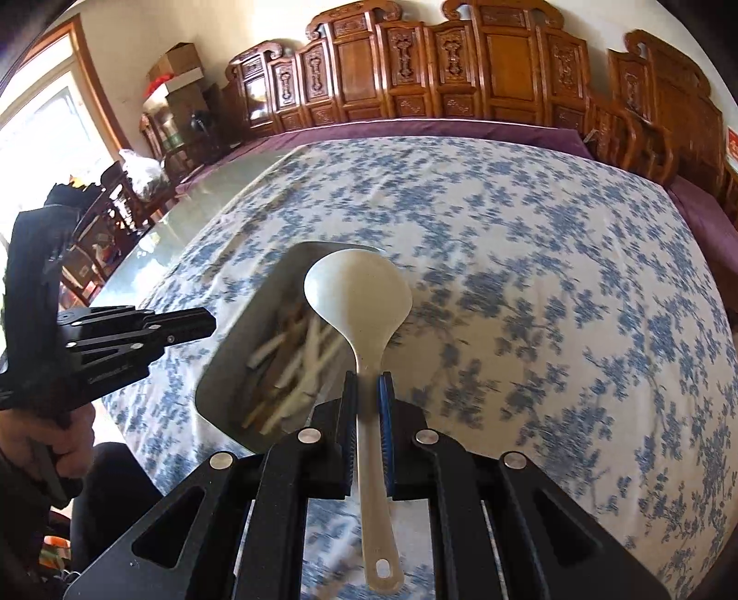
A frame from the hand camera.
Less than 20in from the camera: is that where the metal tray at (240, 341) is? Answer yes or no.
Yes.
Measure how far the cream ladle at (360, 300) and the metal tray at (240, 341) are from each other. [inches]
Just about 7.4in.
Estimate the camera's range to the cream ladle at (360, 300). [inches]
4.8in from the camera.
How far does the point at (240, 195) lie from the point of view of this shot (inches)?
23.0in from the camera.
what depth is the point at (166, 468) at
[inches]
Maybe 8.7in.
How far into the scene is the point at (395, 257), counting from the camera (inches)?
Around 13.2in.
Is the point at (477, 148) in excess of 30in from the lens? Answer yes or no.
No.
